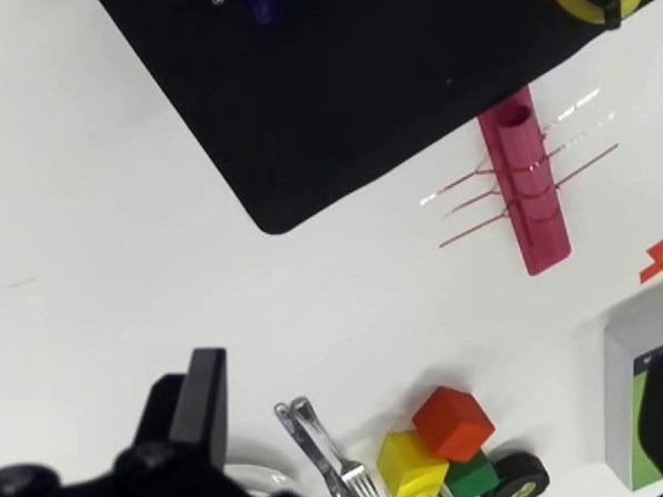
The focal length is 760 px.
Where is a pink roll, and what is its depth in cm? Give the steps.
Pixel: (529, 171)
Edges: (500, 191), (552, 175)
Size in pixels = sqrt((552 - 500)^2 + (191 - 175)^2) = 54 px
Actual size ≈ 4.1 cm
Depth = focal length * actual size / size in pixels = 760 * 4.1 / 54 = 57.7 cm
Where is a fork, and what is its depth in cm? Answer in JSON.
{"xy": [337, 452], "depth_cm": 77.0}
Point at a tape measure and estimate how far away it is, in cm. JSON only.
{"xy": [518, 481], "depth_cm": 85.0}
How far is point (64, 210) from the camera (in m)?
0.52
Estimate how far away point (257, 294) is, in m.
0.62
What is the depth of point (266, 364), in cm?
66.7
